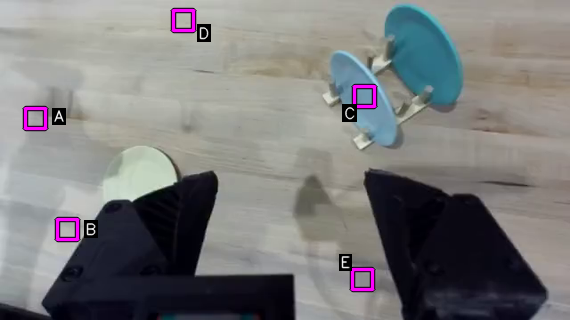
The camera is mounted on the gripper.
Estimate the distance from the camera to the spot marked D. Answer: 47.3 centimeters.
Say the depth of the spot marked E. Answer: 39.4 centimeters.
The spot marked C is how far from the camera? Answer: 33.7 centimeters.
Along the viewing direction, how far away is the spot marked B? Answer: 47.9 centimeters.
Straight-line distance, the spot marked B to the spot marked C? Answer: 46.2 centimeters.
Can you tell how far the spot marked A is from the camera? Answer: 50.8 centimeters.
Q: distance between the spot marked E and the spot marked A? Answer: 54.1 centimeters.
